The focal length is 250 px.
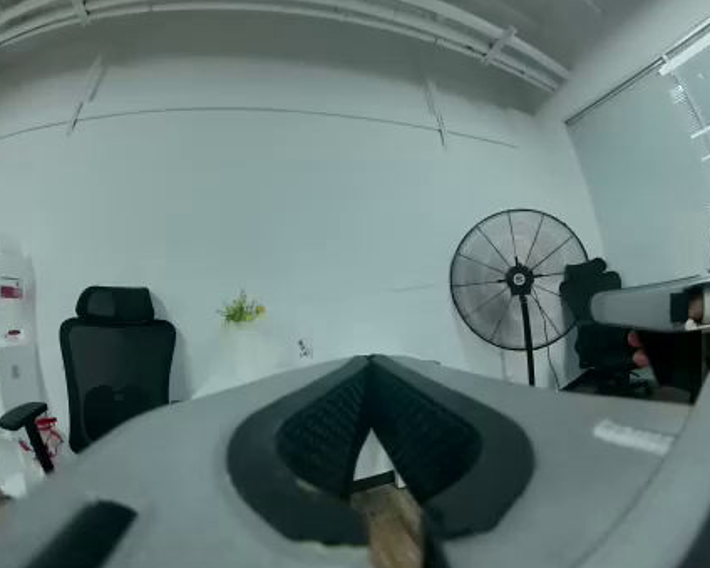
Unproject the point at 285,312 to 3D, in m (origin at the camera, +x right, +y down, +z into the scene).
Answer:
(-0.326, 0.139, 1.182)

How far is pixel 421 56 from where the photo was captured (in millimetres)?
1582

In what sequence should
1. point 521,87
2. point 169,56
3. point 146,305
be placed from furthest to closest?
point 521,87
point 169,56
point 146,305

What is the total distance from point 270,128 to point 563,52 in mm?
3030

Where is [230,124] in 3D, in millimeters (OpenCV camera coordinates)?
(-709, -862, 1144)

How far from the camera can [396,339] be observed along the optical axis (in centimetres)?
132.3

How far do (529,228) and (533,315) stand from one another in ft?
1.664

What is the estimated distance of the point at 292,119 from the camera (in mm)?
1245

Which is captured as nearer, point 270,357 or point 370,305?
point 270,357

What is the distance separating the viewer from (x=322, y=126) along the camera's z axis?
1.293m

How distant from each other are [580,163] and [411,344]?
2230 mm

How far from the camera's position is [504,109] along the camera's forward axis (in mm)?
1793

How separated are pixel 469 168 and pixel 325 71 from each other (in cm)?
123.0

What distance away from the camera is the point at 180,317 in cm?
104.6

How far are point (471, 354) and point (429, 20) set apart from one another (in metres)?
2.212

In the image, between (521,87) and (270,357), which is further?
(521,87)

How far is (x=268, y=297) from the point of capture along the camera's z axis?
1.165m

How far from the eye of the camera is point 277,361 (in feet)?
3.792

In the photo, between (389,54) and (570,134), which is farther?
(570,134)

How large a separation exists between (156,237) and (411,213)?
1.361m

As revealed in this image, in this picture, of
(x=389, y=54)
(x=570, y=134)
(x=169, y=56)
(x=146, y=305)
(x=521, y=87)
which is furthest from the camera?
(x=521, y=87)

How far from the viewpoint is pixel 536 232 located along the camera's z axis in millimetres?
1205

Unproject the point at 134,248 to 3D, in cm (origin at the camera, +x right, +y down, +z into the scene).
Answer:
(-106.4, -12.7, 99.2)
